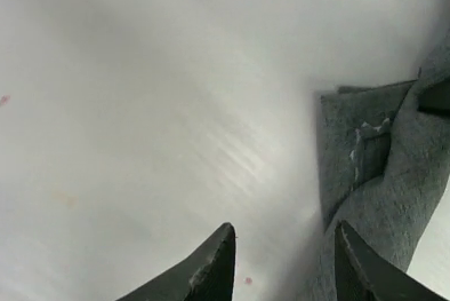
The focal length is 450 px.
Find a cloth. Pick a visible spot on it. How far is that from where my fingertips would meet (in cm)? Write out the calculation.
Where the fingertips would meet: pixel (281, 231), depth ≈ 14.9 cm
Cloth: pixel (390, 155), depth ≈ 24.2 cm
Forward = object depth - fingertip depth = 24.2 - 14.9 = 9.3 cm
Right of the fingertips ≈ 5.8 cm
Down from the fingertips ≈ -2.9 cm
Distance = sqrt(forward^2 + right^2 + down^2) = sqrt(9.3^2 + 5.8^2 + (-2.9)^2) = 11.3 cm
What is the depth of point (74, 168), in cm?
19.4
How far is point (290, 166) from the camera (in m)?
0.235
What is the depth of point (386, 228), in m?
0.225
